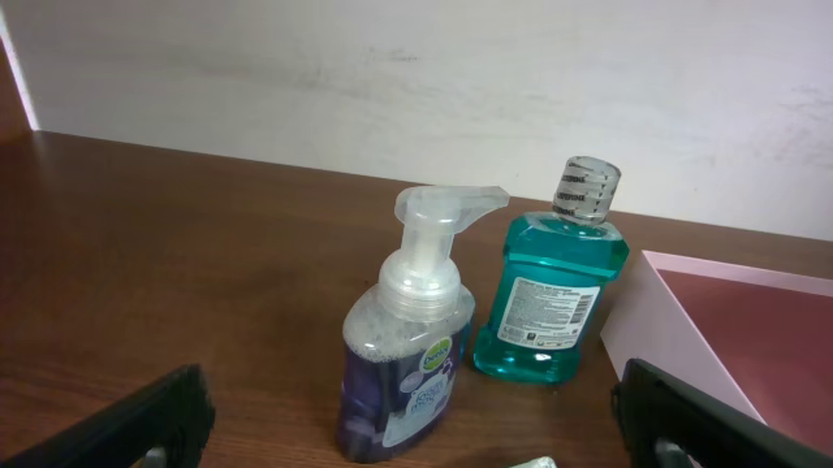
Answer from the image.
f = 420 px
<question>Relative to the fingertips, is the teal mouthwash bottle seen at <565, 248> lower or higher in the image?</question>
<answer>higher</answer>
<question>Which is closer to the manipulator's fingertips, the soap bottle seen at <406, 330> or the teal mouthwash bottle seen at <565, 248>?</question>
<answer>soap bottle</answer>
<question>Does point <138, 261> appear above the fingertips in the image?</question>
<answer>yes</answer>
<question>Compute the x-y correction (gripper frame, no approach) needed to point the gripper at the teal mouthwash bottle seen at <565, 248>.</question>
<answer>right: 0.090 m / down: 0.048 m</answer>
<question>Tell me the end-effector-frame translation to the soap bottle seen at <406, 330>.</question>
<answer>left: 0.005 m / down: 0.060 m / forward: 0.093 m</answer>
